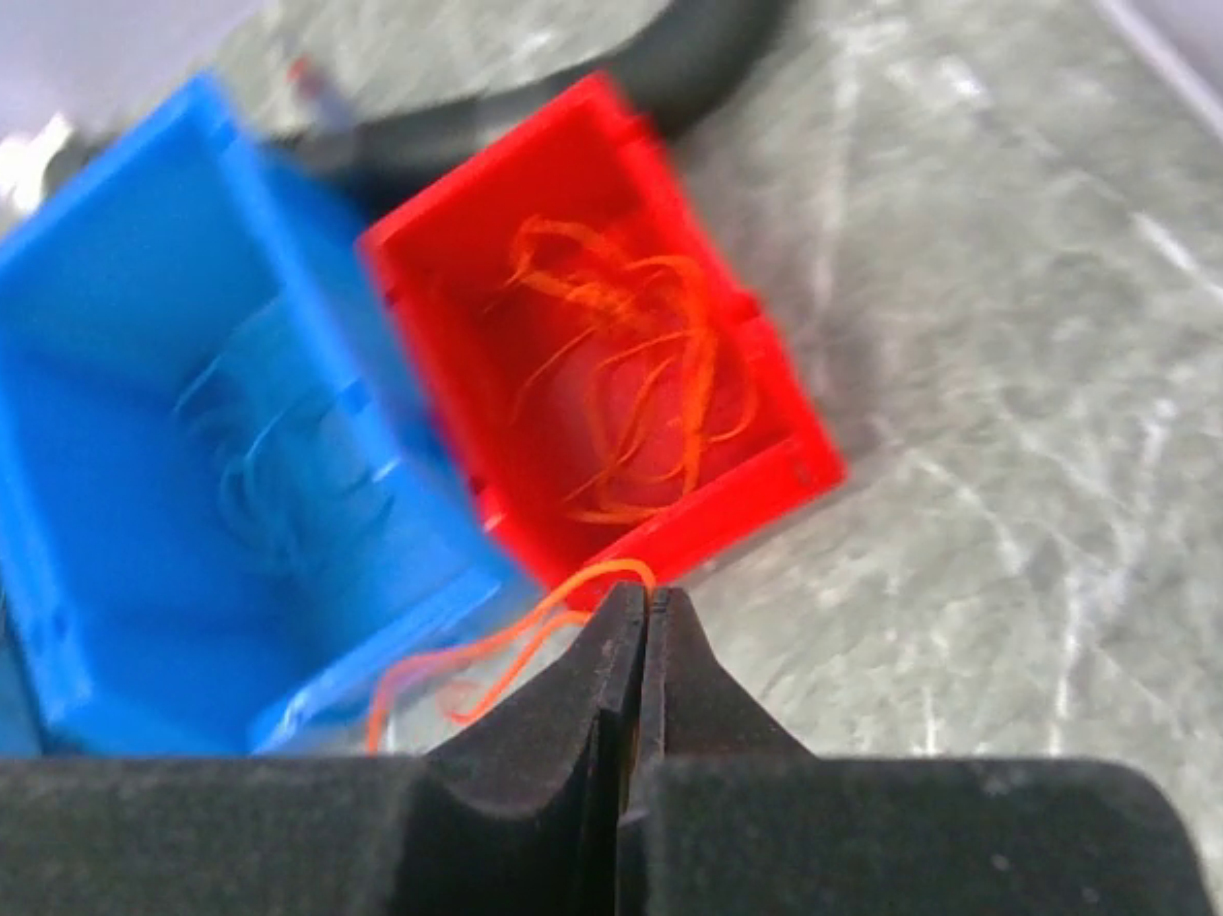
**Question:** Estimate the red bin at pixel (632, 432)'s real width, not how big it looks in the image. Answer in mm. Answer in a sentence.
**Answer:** The width of the red bin at pixel (632, 432) is 120 millimeters.

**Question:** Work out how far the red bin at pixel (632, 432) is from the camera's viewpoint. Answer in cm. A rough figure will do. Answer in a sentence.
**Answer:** In this image, the depth of the red bin at pixel (632, 432) is roughly 39 centimeters.

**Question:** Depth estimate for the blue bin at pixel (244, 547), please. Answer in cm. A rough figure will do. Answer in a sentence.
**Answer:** The blue bin at pixel (244, 547) lies at roughly 43 centimeters from the camera.

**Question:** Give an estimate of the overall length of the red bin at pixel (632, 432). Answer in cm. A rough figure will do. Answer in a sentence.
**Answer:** The longest visible dimension of the red bin at pixel (632, 432) is 18 centimeters.

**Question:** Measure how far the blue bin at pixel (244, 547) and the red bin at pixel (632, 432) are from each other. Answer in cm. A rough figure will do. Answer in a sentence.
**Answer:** Between the blue bin at pixel (244, 547) and the red bin at pixel (632, 432), the distance is 20 centimeters.

